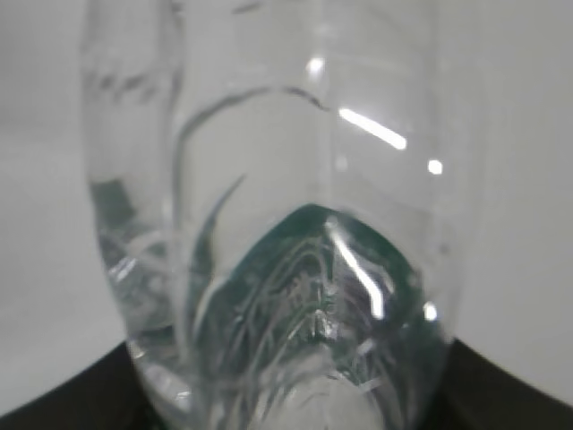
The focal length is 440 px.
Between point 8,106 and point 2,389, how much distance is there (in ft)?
0.46

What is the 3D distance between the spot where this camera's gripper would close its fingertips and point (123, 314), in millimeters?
216

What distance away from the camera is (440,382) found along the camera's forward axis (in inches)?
2.80

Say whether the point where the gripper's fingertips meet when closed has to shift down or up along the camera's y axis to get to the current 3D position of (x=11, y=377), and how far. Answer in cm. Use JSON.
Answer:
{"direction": "down", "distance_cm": 6.7}

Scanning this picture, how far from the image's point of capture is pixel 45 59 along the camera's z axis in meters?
0.23

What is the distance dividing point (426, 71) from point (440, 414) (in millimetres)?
323

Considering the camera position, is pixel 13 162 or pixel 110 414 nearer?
pixel 110 414

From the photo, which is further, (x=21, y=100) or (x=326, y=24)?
(x=326, y=24)

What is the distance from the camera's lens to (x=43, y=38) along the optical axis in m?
0.23

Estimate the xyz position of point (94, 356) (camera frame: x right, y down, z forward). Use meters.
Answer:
(-0.126, 0.102, 0.287)

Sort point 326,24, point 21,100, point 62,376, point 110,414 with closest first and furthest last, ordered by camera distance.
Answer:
point 110,414 → point 21,100 → point 62,376 → point 326,24

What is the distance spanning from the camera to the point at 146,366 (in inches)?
3.05

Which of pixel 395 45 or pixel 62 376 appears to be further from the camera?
pixel 395 45

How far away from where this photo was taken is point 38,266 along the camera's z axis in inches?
9.36

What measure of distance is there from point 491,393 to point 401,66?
31.3cm

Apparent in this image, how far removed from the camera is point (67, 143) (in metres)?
0.25

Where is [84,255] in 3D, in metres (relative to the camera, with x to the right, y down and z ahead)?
(-0.124, 0.035, 0.269)

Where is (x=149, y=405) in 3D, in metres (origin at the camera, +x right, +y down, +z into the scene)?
(-0.021, 0.032, 0.069)

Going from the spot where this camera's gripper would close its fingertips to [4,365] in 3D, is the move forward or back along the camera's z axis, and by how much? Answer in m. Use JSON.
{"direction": "forward", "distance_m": 0.102}

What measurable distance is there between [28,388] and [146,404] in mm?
221

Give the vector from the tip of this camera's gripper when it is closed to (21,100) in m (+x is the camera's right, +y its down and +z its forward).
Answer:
(-0.129, -0.073, 0.095)

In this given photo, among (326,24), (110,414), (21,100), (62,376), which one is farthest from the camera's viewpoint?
(326,24)

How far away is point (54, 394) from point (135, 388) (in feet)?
0.04

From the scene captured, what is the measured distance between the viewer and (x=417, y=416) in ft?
0.25

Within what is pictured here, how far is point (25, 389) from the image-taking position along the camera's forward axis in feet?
0.78

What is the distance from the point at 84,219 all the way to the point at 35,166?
0.05 m

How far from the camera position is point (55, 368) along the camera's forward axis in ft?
0.84
